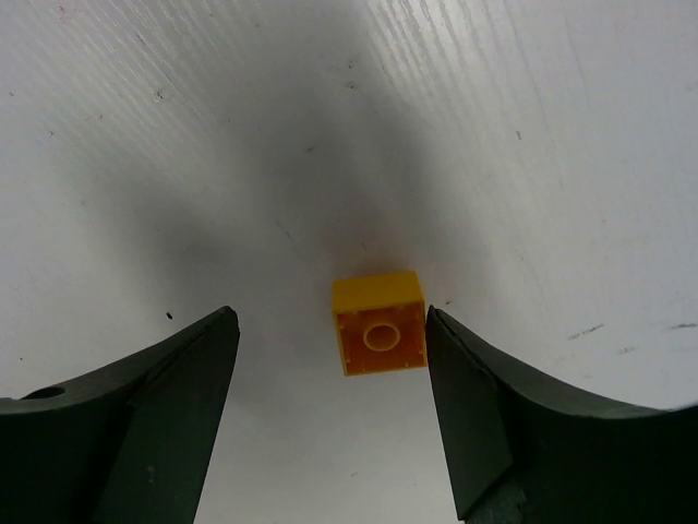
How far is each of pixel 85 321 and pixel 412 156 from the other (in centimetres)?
14.5

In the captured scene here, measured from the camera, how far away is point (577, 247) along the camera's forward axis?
0.533 feet

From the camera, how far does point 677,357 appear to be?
0.20 meters

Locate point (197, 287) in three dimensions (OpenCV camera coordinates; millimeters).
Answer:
(-59, 7, 166)

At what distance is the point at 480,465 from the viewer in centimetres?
8.9

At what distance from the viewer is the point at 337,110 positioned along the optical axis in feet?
0.44

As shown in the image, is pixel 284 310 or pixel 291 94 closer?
pixel 291 94

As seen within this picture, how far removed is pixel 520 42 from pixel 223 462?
0.23 m

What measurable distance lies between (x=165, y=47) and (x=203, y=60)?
0.01 m

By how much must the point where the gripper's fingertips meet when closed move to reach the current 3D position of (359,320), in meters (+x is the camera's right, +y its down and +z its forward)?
(0.010, 0.002, 0.000)

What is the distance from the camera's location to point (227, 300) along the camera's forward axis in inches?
6.69

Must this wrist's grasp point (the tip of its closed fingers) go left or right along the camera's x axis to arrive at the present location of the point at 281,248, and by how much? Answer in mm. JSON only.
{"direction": "left", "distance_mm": 19}

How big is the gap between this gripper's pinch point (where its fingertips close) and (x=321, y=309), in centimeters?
2.5

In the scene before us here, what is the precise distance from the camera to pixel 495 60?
127 millimetres

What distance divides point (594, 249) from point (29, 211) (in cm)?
20.7

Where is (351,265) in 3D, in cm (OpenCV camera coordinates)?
(0.1, -0.1, 16.3)

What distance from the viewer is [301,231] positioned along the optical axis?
0.509 ft

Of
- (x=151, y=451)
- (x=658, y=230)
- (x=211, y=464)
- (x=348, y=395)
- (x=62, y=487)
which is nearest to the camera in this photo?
(x=62, y=487)

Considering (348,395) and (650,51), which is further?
(348,395)

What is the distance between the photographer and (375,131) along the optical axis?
137mm

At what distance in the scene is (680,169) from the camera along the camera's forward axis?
0.483ft

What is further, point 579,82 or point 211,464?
point 211,464

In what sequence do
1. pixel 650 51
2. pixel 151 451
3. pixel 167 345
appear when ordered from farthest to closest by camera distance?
pixel 650 51 → pixel 167 345 → pixel 151 451

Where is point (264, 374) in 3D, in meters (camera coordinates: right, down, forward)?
(-0.038, 0.048, 0.192)

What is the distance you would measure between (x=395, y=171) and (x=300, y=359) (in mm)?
92

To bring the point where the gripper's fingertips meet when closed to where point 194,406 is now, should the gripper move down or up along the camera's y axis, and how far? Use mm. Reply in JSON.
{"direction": "down", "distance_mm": 18}

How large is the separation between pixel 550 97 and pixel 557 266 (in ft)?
0.21
